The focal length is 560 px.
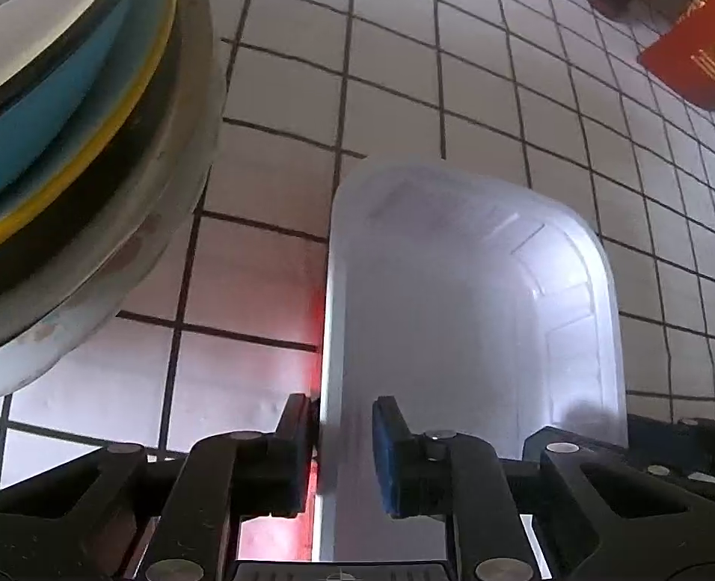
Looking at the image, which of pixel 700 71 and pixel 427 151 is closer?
pixel 427 151

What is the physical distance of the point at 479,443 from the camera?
0.101 m

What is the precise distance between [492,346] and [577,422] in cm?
4.2

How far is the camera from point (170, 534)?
0.217ft

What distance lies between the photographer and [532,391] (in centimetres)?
19.8

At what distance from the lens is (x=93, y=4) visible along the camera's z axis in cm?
7.6

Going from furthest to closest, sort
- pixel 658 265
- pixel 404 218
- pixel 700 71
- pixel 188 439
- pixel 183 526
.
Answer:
pixel 700 71 > pixel 658 265 > pixel 404 218 > pixel 188 439 > pixel 183 526

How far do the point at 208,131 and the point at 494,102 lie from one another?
0.173 m

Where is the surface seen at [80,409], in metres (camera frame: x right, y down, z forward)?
(-0.081, 0.035, 0.146)

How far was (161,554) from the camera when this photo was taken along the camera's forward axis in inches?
2.43

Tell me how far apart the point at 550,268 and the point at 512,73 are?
0.436 ft

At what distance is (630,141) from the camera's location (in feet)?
1.013

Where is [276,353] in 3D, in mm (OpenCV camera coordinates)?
(-26, 20, 176)

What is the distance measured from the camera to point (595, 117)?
29.8 centimetres

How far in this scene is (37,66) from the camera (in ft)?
0.230

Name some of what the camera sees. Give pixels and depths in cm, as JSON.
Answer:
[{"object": "white rectangular tray", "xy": [472, 306], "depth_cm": 19.9}]

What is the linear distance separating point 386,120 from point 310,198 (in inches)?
2.18
